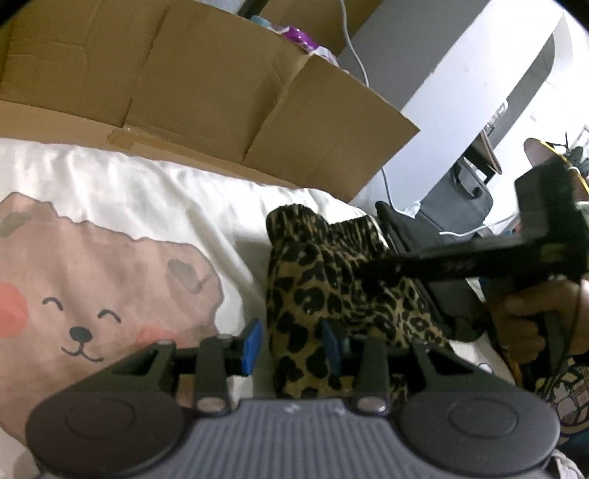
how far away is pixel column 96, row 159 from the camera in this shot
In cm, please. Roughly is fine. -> Roughly 23 centimetres from the viewpoint.
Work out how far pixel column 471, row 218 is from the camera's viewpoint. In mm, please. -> 864 millimetres, roughly.
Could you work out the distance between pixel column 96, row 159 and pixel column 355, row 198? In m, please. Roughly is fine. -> Around 0.47 metres, point to point.
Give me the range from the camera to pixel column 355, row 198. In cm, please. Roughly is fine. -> It's about 55 centimetres away.
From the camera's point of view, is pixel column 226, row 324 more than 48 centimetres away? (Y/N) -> N
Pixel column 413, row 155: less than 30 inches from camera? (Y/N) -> Y
